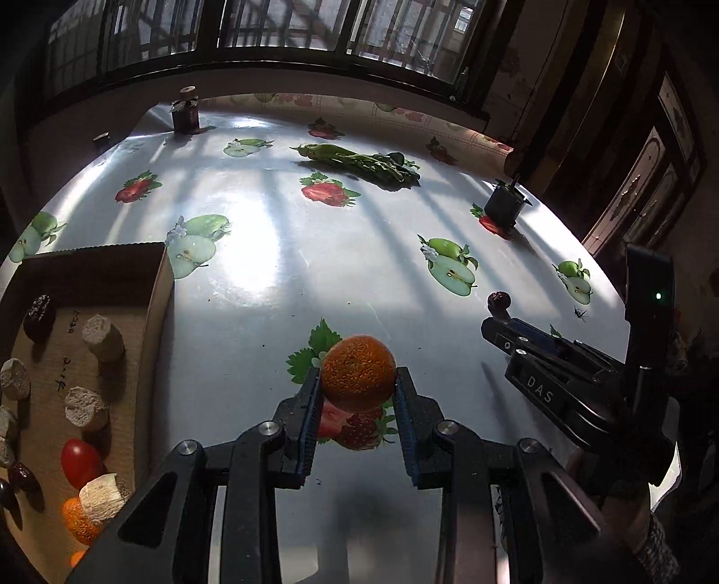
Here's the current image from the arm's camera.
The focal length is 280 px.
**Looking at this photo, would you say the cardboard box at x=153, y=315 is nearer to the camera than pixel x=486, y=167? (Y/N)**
Y

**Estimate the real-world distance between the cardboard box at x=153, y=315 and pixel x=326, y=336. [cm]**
12.1 cm

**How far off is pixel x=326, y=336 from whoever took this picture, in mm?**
194 mm

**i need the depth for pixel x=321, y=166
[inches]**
14.5 in

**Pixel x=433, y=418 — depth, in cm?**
8.8 cm

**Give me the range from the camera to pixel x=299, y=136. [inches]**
17.3 in

